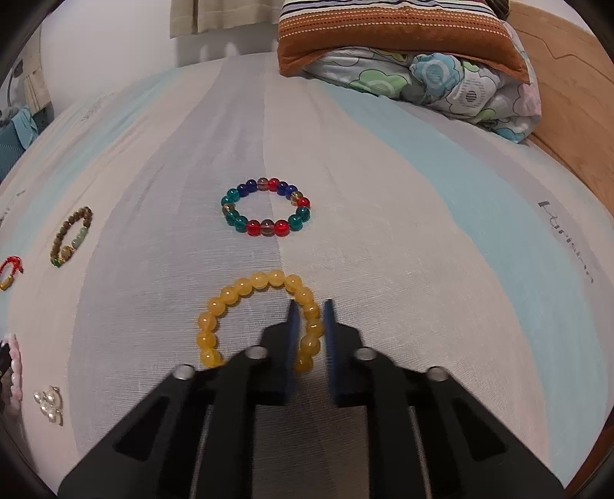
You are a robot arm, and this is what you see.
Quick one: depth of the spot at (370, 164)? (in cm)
22.2 centimeters

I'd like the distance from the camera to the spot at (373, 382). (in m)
0.062 meters

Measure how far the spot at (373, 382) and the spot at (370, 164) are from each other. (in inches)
8.2 inches

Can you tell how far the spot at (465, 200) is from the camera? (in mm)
197 millimeters

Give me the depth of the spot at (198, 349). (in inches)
4.0 inches

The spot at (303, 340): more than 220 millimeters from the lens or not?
Nope

